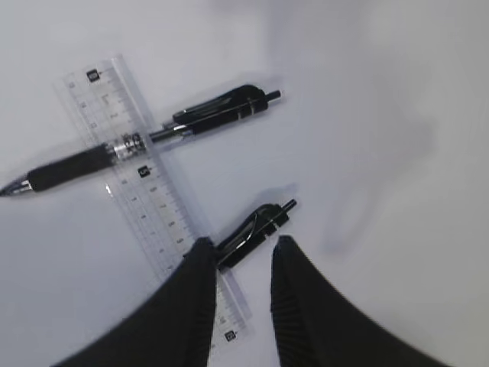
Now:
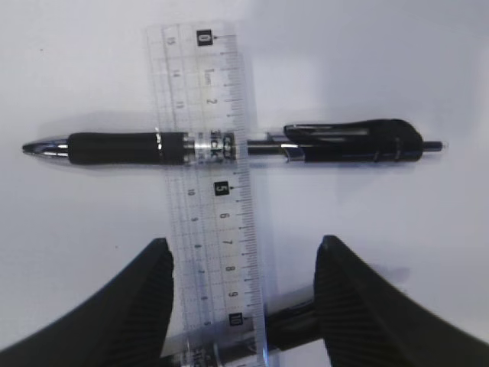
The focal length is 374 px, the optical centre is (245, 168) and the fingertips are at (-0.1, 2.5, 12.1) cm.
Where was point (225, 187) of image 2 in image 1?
[146, 170]
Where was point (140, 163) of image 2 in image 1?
[84, 175]
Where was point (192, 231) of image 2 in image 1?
[135, 208]
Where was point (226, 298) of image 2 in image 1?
[176, 245]
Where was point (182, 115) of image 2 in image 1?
[97, 131]
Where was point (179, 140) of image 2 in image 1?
[103, 149]
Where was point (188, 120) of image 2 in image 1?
[103, 134]
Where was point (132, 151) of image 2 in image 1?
[74, 168]
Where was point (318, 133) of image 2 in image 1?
[198, 112]
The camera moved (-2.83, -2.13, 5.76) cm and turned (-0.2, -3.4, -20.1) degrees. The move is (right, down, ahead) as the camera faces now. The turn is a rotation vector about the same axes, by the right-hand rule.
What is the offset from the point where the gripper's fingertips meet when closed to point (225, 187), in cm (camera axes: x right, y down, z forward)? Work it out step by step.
Same point in image 1: (146, 170)
Lens distortion: small
With the camera's turn undone = (146, 170) rotated by (0.2, 3.4, 20.1) degrees = (174, 139)
Shift in x = 174 - 225 = -51 px
Pixels from centre = 174 - 245 = -71 px
Depth = (focal length * move right - pixels from centre * move ahead) / shift = (374 * (-2.83) - (-71) * 5.76) / (-51) = (-1058.42 - (-408.96)) / (-51) = -649.46 / (-51) = 12.7 cm
Right of the camera = (x - centre x) * depth / focal length = (225 - 245) * 12.7 / 374 = -0.7 cm
Down from the camera = (y - centre y) * depth / focal length = (187 - 168) * 12.7 / 374 = 0.6 cm
From the fingertips = (right, down, depth) - fingertips = (-0.7, 0.6, 12.7) - (-0.1, 2.5, 12.1) = (-0.6, -1.9, 0.6) cm
If I closed now, would that point be between the fingertips? maybe
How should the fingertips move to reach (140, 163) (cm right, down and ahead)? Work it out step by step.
Same point in image 1: (84, 175)
Lens distortion: small
With the camera's turn undone = (84, 175) rotated by (0.2, 3.4, 20.1) degrees = (117, 123)
Shift in y = 123 - 163 = -40 px
Pixels from centre = 123 - 168 = -45 px
Depth = (focal length * move down - pixels from centre * move ahead) / shift = (374 * (-2.13) - (-45) * 5.76) / (-40) = (-796.62 - (-259.2)) / (-40) = -537.42 / (-40) = 13.4 cm
Right of the camera = (x - centre x) * depth / focal length = (140 - 245) * 13.4 / 374 = -3.8 cm
Down from the camera = (y - centre y) * depth / focal length = (163 - 168) * 13.4 / 374 = -0.2 cm
From the fingertips = (right, down, depth) - fingertips = (-3.8, -0.2, 13.4) - (-0.1, 2.5, 12.1) = (-3.7, -2.7, 1.3) cm
If I closed now, would that point be between the fingertips? no
